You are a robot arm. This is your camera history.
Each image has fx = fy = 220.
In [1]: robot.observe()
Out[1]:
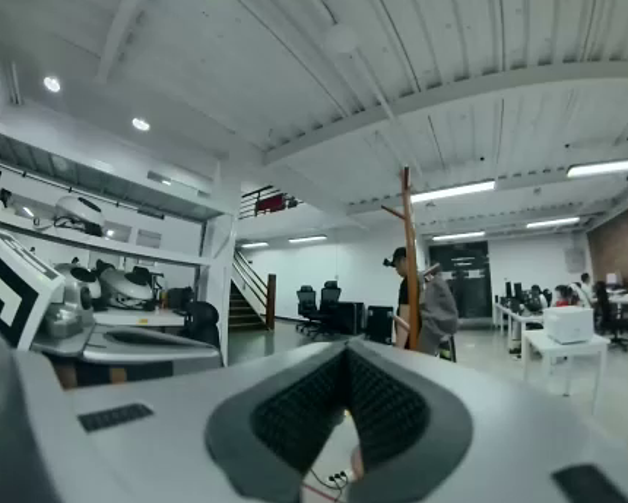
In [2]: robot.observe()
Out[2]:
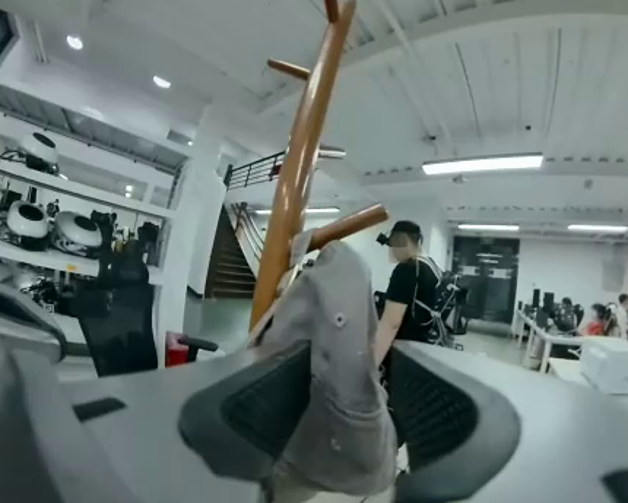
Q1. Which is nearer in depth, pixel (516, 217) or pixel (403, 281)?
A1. pixel (403, 281)

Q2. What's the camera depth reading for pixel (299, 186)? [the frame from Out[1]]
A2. 3.15 meters

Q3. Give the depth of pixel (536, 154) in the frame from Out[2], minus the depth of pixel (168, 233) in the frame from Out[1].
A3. -5.20 meters

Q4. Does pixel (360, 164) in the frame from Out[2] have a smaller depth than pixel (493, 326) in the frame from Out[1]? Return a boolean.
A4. true

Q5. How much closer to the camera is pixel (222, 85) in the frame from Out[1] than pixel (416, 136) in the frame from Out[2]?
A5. 0.53 meters

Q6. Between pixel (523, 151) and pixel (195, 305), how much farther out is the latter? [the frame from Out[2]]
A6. 1.91 meters

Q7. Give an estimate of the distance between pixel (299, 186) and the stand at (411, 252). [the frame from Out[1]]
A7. 2.71 meters

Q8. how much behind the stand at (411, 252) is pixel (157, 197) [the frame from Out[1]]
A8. 0.77 meters

